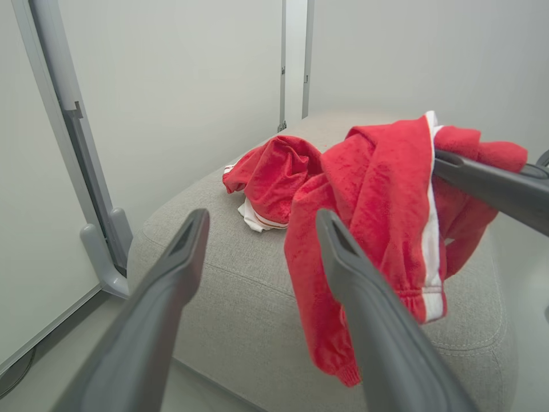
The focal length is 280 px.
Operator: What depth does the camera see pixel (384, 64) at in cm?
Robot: Around 117.5cm.
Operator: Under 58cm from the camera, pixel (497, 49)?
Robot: No.
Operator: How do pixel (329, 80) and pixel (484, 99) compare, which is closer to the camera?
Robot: Pixel (484, 99).
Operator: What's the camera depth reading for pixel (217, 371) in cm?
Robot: Around 43.0cm.
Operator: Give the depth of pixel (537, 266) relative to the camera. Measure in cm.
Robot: Around 82.6cm.
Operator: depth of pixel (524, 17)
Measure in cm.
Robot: Around 90.6cm.
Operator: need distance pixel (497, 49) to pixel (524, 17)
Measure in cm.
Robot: Around 11.9cm.
